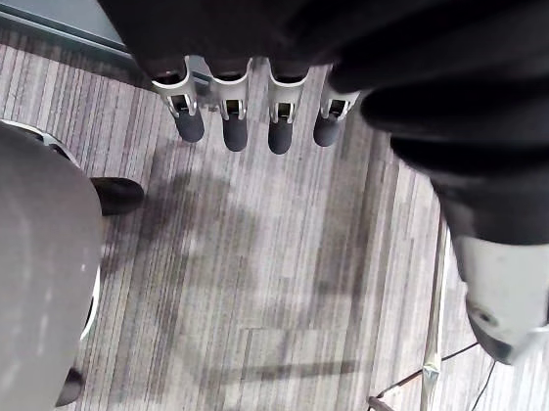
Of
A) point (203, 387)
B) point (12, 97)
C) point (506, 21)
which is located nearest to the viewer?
point (506, 21)

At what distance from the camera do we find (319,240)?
0.698 meters

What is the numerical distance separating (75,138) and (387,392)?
912 millimetres

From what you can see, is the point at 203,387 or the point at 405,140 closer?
the point at 405,140

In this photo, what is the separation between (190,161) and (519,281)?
56.3cm

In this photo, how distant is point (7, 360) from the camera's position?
0.445ft

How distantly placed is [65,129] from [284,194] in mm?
422

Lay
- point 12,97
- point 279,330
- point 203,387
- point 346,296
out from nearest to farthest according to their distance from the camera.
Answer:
point 12,97 < point 203,387 < point 279,330 < point 346,296

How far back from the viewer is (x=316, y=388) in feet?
2.262

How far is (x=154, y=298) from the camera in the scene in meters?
0.555

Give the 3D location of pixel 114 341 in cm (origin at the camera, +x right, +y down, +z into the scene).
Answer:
(-28.9, 24.6, 52.9)

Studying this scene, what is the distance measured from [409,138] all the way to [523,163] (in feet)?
0.080

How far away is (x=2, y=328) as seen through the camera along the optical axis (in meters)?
0.132

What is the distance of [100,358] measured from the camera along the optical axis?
52.0 cm

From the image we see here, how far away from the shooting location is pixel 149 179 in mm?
559

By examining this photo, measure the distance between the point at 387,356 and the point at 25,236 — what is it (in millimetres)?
844

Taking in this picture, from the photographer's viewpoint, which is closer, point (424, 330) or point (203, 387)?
point (203, 387)

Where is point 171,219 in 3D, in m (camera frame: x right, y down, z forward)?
(-0.197, 0.027, 0.572)

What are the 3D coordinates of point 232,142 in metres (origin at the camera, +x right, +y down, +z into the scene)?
(-0.024, -0.037, 0.175)

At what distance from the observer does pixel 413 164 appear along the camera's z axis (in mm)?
84

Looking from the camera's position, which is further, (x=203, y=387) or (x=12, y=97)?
(x=203, y=387)

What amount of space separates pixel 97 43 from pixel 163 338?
0.506m

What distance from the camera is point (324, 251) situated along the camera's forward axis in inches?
27.67
